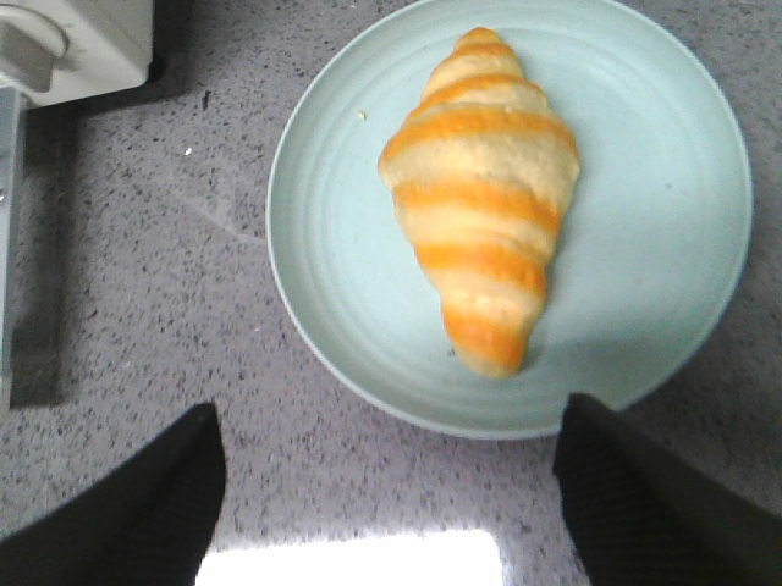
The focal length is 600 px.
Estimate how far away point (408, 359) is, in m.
0.26
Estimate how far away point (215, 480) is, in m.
0.11
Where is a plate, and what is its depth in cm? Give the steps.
Location: (644, 271)
Edges: (266, 219), (750, 219)
Size in the image = 750 − 266 = 484 px
True size ≈ 19.7 cm
Distance from the camera = focal length × true size / size in the image = 600 × 19.7 / 484 = 24.4 cm
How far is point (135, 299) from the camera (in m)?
0.30
